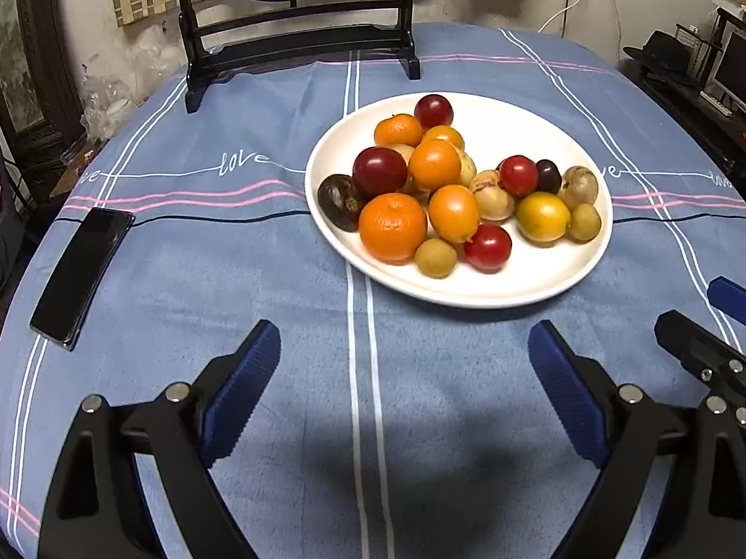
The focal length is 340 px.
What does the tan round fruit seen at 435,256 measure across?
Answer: I'd put it at 2.6 cm.
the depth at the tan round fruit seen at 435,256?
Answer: 21.8 cm.
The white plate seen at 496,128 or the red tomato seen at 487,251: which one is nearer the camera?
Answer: The red tomato, I think.
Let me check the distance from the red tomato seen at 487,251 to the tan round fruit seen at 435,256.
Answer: 3.6 cm or so.
